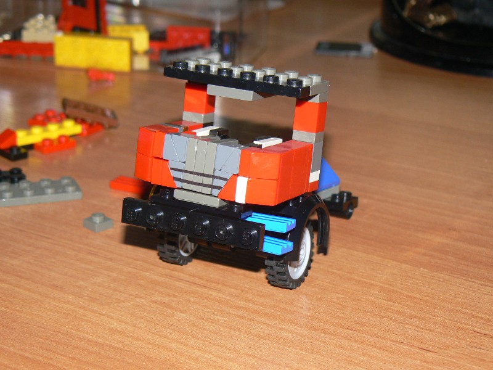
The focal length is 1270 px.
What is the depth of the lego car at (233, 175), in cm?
43.5
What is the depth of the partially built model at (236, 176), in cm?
43.5
